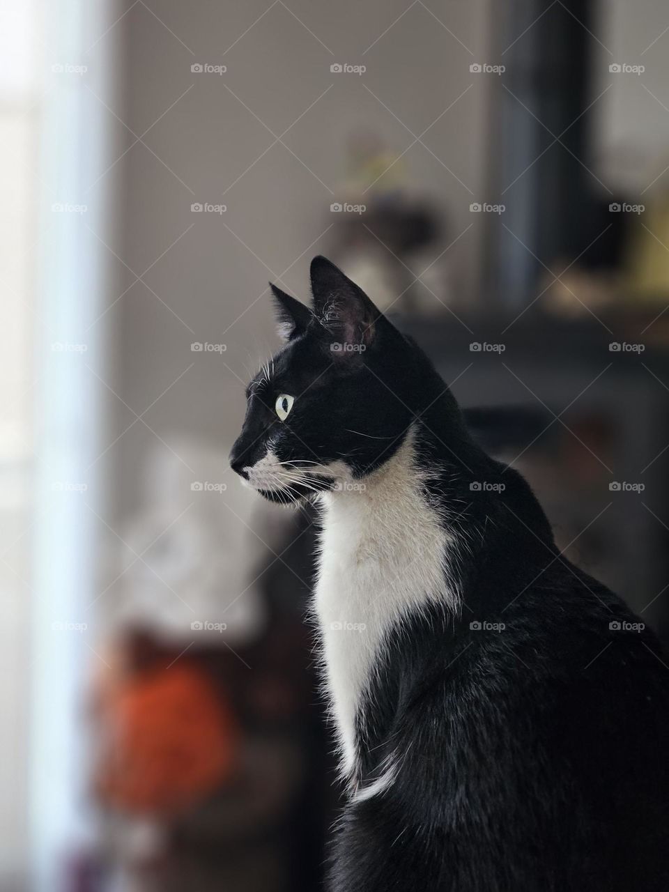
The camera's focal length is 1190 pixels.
How much is the width of the blurred orange object?

0.17 metres.

camera to the blurred orange object distance pls

1.28 metres.

